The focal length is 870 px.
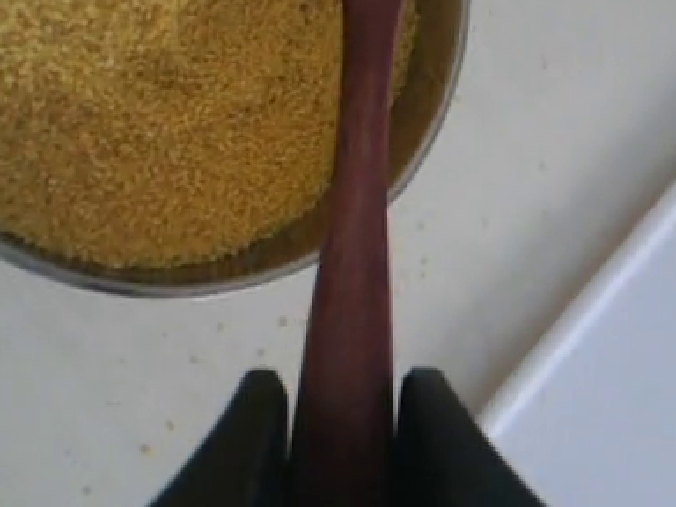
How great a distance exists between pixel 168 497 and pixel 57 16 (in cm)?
12.7

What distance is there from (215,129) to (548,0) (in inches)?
6.25

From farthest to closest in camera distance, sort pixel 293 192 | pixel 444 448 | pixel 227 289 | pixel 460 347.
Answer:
pixel 460 347
pixel 293 192
pixel 227 289
pixel 444 448

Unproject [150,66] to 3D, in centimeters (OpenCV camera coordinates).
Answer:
(-4.2, -4.2, 19.3)

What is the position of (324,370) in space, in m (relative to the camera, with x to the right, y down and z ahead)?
(-0.002, 0.014, 0.101)

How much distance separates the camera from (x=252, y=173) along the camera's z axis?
0.20 metres

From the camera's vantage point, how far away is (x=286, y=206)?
20.7 cm

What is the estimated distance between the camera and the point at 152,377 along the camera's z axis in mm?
241

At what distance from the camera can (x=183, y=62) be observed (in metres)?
0.20

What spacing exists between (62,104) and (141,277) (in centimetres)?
4.0

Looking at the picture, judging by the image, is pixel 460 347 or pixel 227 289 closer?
pixel 227 289

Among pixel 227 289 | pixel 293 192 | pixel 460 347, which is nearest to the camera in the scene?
pixel 227 289

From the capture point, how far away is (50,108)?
180 mm

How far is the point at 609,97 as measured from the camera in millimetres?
322

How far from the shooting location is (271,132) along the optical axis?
8.12 inches

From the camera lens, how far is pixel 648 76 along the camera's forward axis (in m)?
0.33

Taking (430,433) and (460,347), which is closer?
(430,433)

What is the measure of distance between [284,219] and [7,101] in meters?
0.07

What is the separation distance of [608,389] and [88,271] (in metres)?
0.22

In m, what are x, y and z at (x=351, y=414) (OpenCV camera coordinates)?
(0.002, 0.018, 0.100)

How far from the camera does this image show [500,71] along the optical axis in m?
0.30

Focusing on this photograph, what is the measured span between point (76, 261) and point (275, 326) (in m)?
0.09

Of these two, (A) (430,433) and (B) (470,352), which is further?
(B) (470,352)
